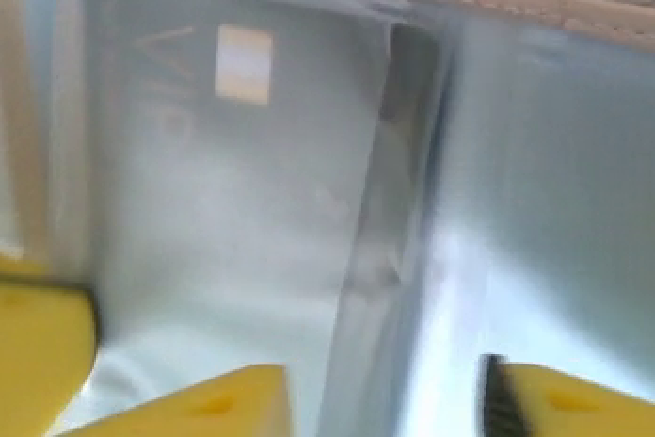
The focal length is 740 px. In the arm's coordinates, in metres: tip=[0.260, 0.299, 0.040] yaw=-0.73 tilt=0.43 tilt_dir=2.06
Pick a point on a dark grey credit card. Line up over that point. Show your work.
Dark grey credit card: at (228, 168)
Spot straight below the gripper: (434, 331)
Offset right in the image ≈ -0.032 m
Offset up in the image ≈ 0.021 m
Image right, in the arm's axes = (cos(yaw), sin(yaw)) = (cos(-0.73), sin(-0.73)) = (0.745, -0.667)
Image up, in the arm's axes = (-sin(yaw), cos(yaw)) = (0.667, 0.745)
Move = offset right * image right + offset up * image up = -0.032 * (0.745, -0.667) + 0.021 * (0.667, 0.745) = (-0.010, 0.037) m
New position = tip + move = (0.260, 0.299) + (-0.010, 0.037) = (0.250, 0.336) m
Distance to move = sqrt((-0.010)^2 + 0.037^2) = 0.038 m
Lined up before moving (within 0.02 m)? 0.038 >= 0.02, so no
